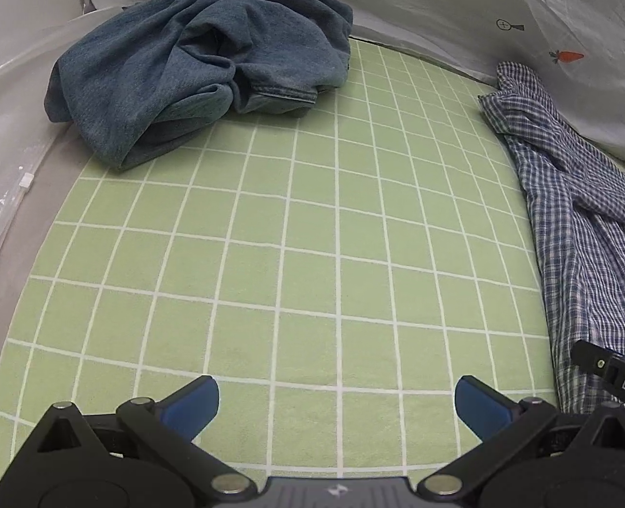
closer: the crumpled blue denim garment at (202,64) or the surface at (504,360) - The surface at (504,360).
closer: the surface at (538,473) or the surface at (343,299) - The surface at (538,473).
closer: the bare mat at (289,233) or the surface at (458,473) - The surface at (458,473).
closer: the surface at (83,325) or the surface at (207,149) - The surface at (83,325).
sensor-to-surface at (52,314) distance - 186 mm.
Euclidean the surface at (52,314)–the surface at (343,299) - 195 mm.
